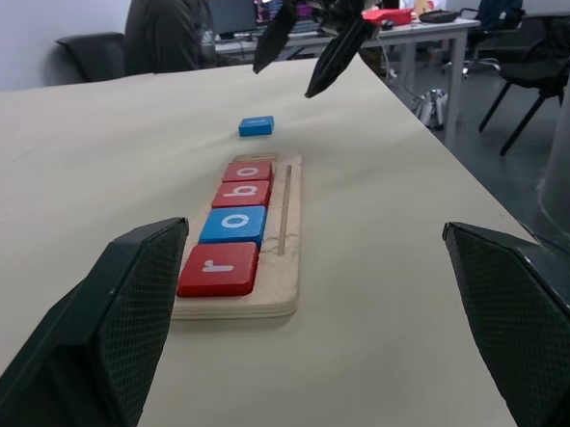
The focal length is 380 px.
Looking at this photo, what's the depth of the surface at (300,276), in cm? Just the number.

20.2

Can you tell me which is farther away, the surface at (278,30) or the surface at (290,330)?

surface at (278,30)

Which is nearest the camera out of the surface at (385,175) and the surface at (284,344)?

surface at (284,344)

